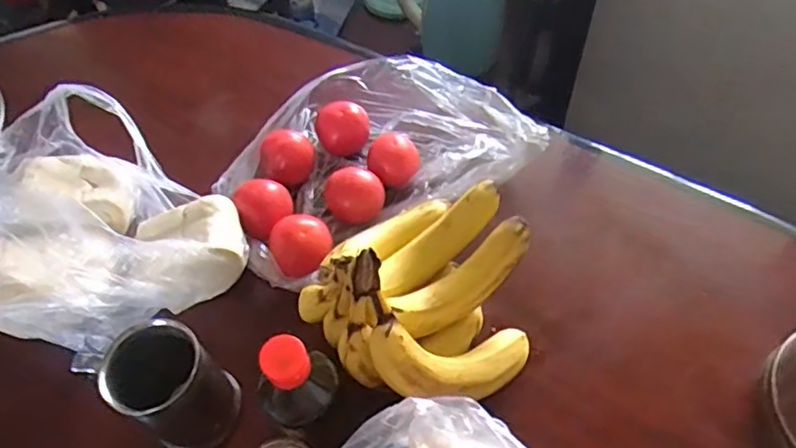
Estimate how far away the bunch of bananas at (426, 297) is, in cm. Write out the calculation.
Edges: (300, 316), (528, 226)
Actual size: about 20.1 cm
Apparent size = sqrt((528 - 300)^2 + (316 - 226)^2) = 245 px
Focal length: about 600 px
Distance from the camera = focal length * actual size / apparent size = 600 * 20.1 / 245 = 49.2 cm
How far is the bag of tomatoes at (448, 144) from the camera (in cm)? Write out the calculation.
Edges: (249, 269), (534, 121)
Actual size: about 34.0 cm
Apparent size = sqrt((534 - 249)^2 + (269 - 121)^2) = 321 px
Distance from the camera = focal length * actual size / apparent size = 600 * 34.0 / 321 = 63.6 cm
